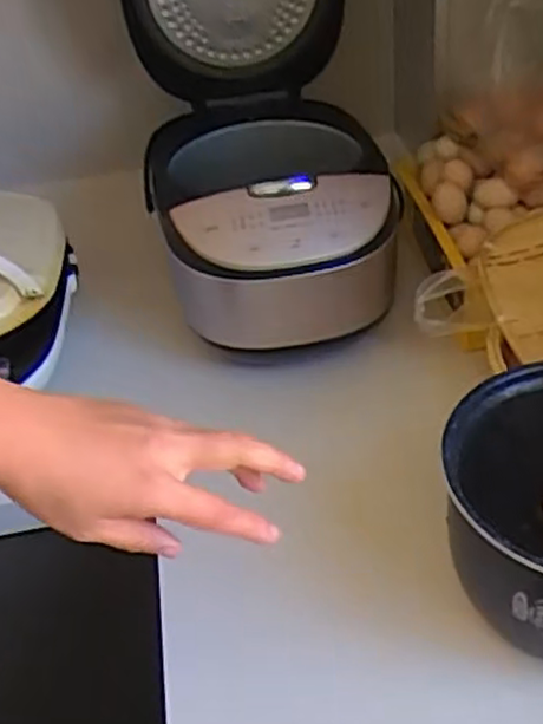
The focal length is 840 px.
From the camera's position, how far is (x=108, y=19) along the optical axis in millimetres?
1088

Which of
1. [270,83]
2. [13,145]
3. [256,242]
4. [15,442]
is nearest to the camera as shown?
[15,442]

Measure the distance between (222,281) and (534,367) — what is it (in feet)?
1.027

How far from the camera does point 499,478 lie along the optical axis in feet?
2.412

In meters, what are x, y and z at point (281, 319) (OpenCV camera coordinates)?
(0.011, -0.044, 0.864)

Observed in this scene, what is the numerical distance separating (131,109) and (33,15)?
184mm

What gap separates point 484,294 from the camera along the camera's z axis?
85.8cm

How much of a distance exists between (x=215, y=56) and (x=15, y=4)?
319 millimetres

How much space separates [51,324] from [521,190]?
558 mm

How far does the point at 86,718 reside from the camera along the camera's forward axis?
1089 mm

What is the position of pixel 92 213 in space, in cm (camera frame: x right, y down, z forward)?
(-26.1, -21.9, 125.3)

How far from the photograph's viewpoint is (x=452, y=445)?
636mm

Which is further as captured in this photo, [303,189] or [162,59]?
[162,59]

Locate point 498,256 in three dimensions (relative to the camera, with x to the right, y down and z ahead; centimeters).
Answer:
(24.1, -11.2, 87.4)

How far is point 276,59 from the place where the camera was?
3.446ft

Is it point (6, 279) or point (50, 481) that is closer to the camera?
point (50, 481)

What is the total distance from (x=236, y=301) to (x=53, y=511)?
1.454 feet

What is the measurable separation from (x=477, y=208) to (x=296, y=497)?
404mm

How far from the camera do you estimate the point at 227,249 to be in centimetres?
83.2

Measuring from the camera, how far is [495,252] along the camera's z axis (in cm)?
87.4

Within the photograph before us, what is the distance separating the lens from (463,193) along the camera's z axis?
0.999 m

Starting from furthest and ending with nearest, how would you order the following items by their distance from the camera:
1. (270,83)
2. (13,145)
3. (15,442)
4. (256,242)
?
(13,145) > (270,83) > (256,242) > (15,442)

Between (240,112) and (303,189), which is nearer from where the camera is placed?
(303,189)
